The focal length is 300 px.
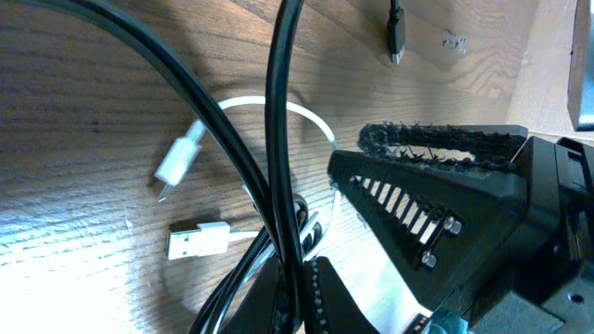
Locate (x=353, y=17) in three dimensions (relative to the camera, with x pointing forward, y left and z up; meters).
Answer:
(0.181, -0.033, 0.090)

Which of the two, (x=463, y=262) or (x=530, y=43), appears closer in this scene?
(x=463, y=262)

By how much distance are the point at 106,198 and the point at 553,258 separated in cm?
14.5

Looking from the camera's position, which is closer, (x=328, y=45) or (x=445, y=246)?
(x=445, y=246)

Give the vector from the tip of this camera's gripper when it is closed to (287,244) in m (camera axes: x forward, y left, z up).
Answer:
(-0.007, 0.002, 0.011)

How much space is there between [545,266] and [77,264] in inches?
5.98

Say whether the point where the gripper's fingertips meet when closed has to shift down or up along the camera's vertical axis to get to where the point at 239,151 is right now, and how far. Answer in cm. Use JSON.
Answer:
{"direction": "up", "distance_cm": 3.9}

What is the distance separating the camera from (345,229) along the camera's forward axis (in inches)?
9.52

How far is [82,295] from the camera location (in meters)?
0.10

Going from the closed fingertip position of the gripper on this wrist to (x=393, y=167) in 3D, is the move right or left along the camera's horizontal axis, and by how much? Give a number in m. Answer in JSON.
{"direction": "right", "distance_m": 0.039}

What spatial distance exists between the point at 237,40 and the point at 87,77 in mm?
58

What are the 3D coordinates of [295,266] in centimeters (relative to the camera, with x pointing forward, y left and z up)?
(8.6, 0.1, -2.8)

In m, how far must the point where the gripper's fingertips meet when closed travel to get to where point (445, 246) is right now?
0.06

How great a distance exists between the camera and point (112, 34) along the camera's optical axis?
0.299 feet

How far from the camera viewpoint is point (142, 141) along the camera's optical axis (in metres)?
0.11

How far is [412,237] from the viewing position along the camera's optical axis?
133mm

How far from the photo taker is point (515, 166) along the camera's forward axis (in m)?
0.12

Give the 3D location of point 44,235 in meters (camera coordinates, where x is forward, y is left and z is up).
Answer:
(0.092, 0.078, -0.021)

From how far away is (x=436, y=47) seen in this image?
293mm

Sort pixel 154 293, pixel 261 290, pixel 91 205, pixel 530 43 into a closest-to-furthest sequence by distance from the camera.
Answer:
pixel 261 290 < pixel 91 205 < pixel 154 293 < pixel 530 43

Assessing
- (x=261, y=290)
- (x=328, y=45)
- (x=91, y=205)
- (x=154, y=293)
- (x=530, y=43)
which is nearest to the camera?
(x=261, y=290)

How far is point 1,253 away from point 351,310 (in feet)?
0.32

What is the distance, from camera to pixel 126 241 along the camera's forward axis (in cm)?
11.1

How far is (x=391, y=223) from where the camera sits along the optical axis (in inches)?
5.37

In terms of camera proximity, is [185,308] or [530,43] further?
[530,43]

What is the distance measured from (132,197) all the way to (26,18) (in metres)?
0.06

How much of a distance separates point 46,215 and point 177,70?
6.0cm
